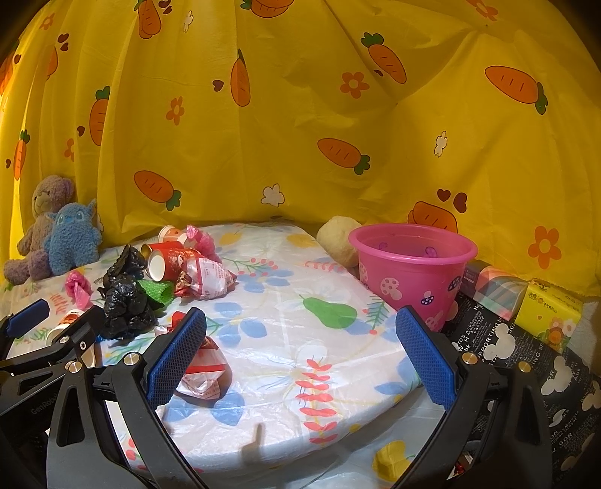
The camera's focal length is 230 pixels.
estimated depth of pixel (106, 193) (cm): 44.3
estimated depth of pixel (417, 152) (cm): 55.0
estimated depth of pixel (402, 318) (cm): 10.0
estimated depth of pixel (320, 280) (cm): 40.0
